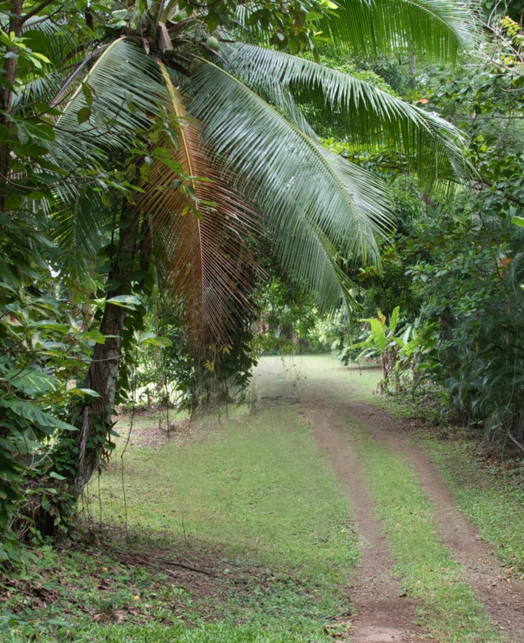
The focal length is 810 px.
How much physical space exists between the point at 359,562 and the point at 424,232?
6077 millimetres

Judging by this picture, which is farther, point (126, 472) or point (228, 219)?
point (126, 472)

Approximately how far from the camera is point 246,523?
29.8ft

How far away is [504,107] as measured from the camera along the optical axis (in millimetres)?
9548

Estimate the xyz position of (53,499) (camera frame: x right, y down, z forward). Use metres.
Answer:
(-1.70, 1.46, 6.87)

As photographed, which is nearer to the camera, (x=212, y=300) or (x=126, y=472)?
(x=212, y=300)

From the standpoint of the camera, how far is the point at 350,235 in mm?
6819

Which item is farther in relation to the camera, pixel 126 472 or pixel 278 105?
pixel 126 472

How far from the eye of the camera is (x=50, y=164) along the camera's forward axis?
4.22 m

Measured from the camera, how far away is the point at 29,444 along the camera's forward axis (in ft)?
16.7

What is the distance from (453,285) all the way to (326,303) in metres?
5.85

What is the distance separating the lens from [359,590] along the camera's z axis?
6723mm

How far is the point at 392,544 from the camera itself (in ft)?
26.8

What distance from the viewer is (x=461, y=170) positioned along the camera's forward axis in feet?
27.8

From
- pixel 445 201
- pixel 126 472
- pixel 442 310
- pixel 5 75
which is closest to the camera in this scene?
pixel 5 75

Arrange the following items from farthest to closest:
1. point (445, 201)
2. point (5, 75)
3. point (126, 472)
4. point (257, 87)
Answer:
point (126, 472) → point (445, 201) → point (257, 87) → point (5, 75)

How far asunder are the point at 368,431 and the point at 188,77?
805cm

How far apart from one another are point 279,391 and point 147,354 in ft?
14.0

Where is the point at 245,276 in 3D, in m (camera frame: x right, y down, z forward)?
(-0.14, -0.39, 6.92)

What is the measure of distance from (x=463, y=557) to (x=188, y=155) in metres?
4.46

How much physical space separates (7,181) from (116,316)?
284 cm

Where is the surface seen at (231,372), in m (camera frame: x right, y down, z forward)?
(-0.40, 0.68, 11.01)

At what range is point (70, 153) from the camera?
5.95 m
